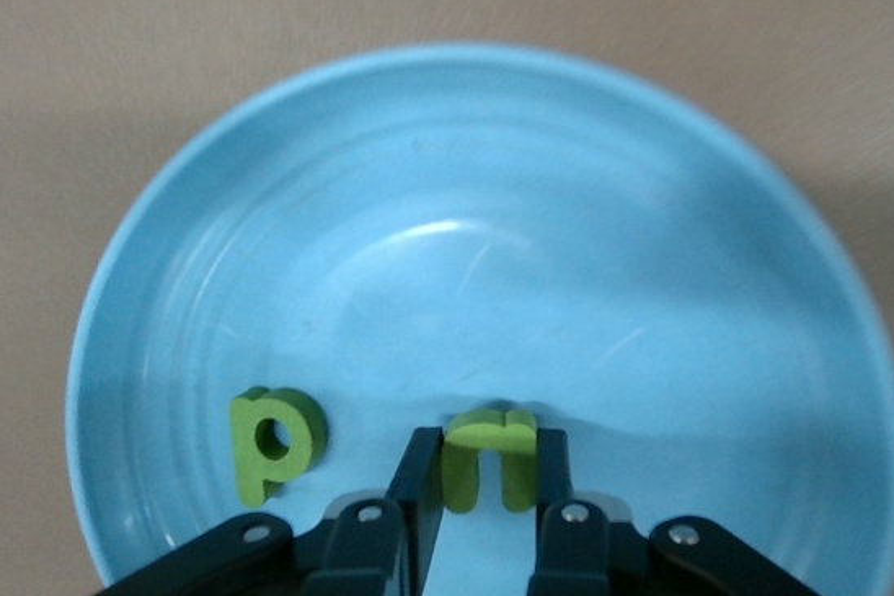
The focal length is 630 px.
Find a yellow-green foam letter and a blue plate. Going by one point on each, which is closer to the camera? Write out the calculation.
Yellow-green foam letter: pixel (274, 444), depth: about 17.3 cm
Blue plate: pixel (783, 276), depth: about 14.4 cm
Depths: 14.4 < 17.3
Closer to the camera: blue plate
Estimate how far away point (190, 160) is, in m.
0.142
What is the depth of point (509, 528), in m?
0.171
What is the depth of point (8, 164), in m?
0.176
